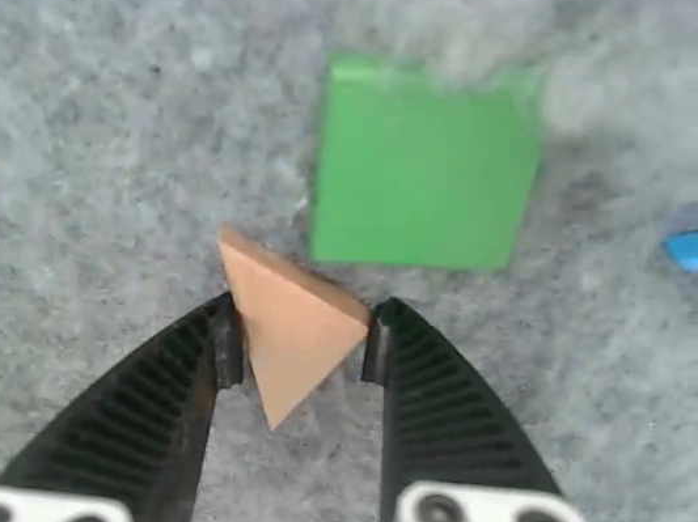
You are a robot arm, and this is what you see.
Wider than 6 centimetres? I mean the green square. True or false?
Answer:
False.
